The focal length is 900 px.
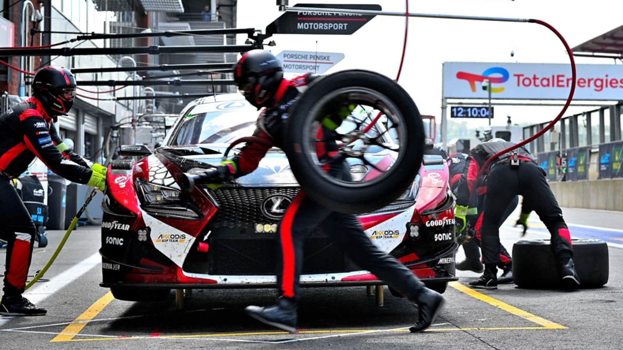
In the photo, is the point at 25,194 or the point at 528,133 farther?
the point at 528,133

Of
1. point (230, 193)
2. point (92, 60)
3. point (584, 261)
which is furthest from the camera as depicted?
point (92, 60)

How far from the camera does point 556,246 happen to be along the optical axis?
24.9 ft

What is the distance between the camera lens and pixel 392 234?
5.66 metres

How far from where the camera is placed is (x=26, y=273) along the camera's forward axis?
21.6 feet

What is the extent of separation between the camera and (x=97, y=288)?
792 centimetres

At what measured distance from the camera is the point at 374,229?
5629mm

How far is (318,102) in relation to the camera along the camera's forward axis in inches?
166

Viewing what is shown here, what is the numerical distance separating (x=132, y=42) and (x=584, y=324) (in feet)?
101

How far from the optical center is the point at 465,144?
15706 mm

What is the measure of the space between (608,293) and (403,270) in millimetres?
3332

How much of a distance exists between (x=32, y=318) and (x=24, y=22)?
11.4 metres

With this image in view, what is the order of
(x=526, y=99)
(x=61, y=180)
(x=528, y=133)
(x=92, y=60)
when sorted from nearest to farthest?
(x=61, y=180), (x=92, y=60), (x=528, y=133), (x=526, y=99)

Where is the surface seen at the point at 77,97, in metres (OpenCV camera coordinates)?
(-6.16, -2.03, 23.65)

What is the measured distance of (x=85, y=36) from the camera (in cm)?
1338

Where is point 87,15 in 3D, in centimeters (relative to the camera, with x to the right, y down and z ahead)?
(-645, -460, 2584)

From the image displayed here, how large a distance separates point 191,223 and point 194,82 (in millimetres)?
12040

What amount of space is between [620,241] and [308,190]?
10.3m

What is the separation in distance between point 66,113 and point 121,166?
2.76ft

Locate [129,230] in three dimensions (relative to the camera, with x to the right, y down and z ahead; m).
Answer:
(-1.13, 0.35, 5.60)

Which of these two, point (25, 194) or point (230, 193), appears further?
point (25, 194)

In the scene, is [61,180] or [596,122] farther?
[596,122]

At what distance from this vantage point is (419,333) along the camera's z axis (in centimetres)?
525
